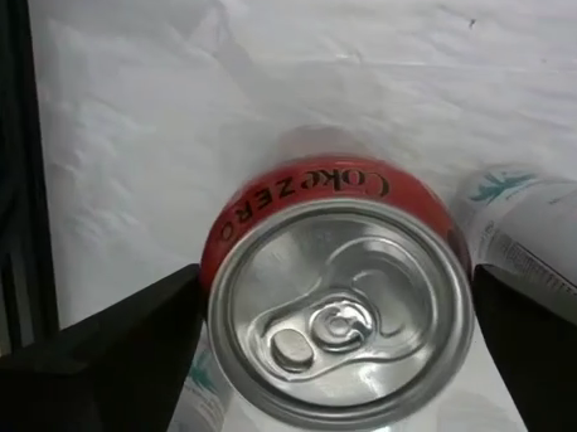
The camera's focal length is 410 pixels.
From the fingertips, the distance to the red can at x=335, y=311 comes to 17 millimeters.
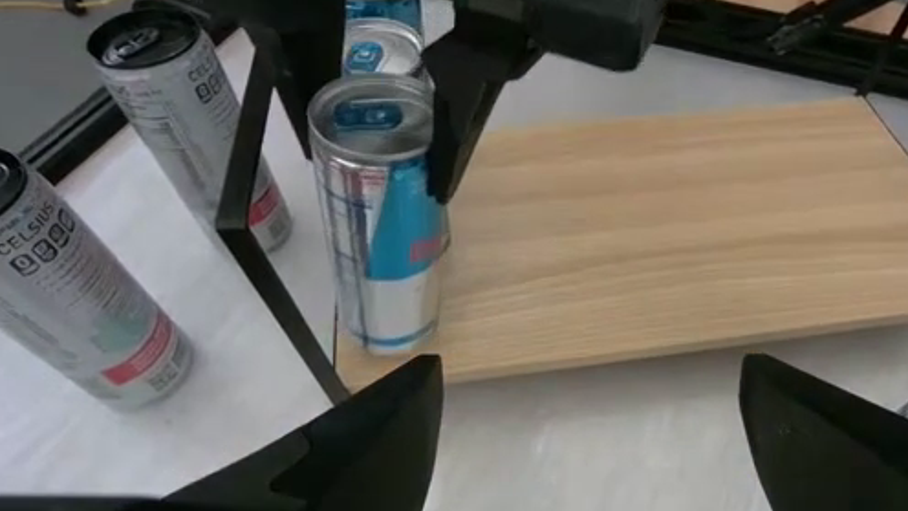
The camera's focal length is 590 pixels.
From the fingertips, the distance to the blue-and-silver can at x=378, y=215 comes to 142 millimeters.
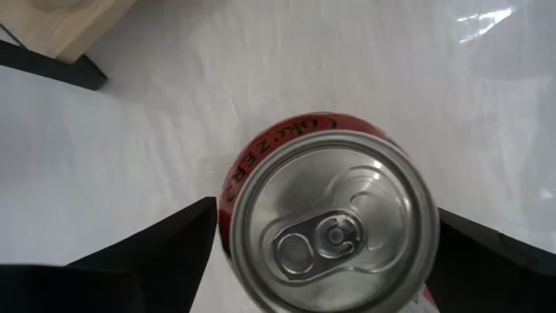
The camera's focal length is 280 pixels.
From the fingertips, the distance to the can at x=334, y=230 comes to 36 millimeters.
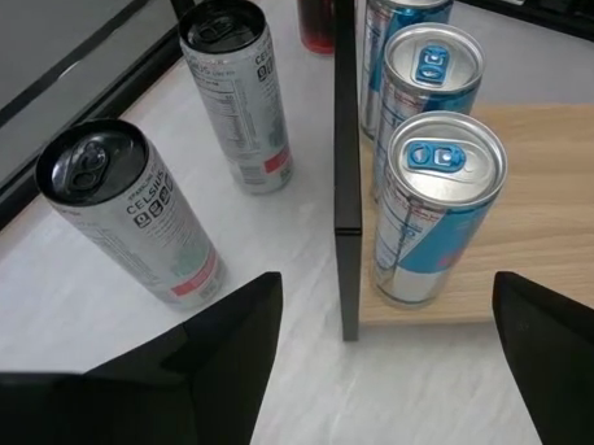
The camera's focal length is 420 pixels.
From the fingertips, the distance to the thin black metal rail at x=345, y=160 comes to 84 millimeters.
